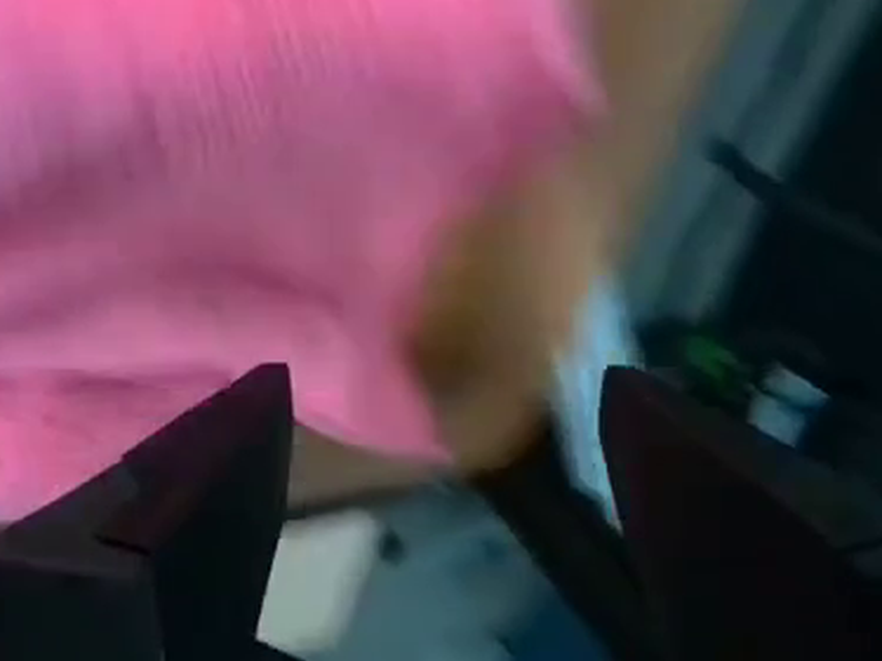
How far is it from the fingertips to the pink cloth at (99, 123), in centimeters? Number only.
9.0

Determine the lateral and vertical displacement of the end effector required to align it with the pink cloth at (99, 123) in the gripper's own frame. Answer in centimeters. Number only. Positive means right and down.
(-6.6, -3.2)

